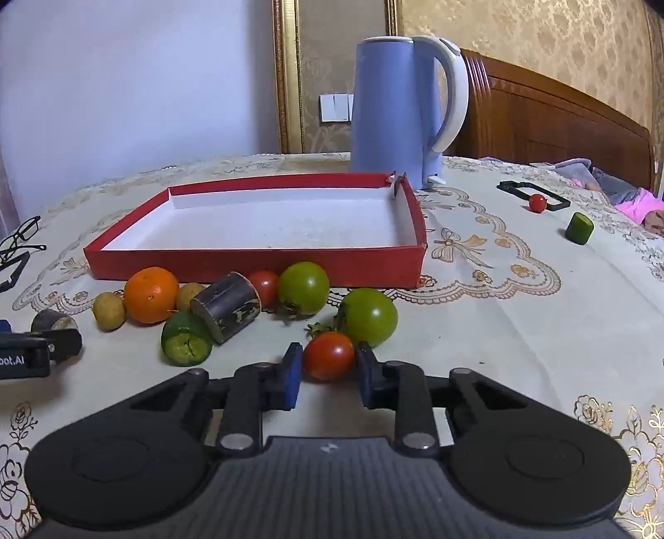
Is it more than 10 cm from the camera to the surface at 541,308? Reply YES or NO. YES
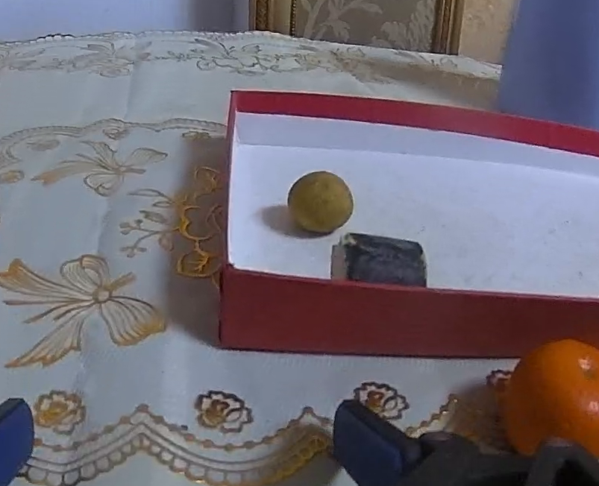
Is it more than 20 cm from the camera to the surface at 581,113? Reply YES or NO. YES
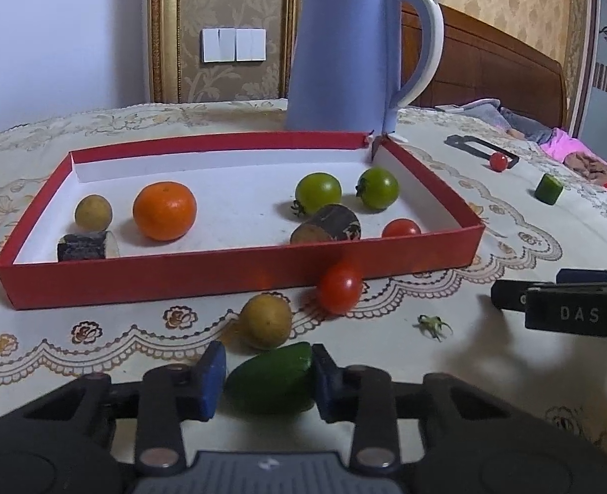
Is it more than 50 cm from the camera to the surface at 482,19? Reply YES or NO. YES
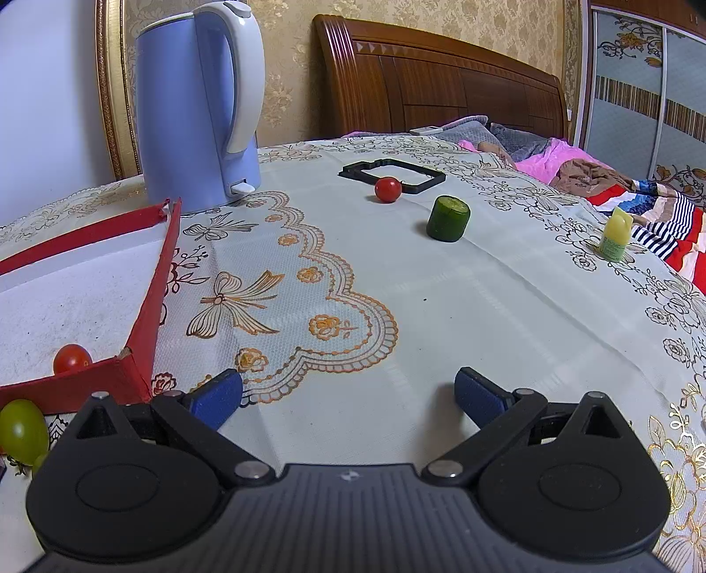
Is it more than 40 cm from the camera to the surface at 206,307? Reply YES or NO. NO
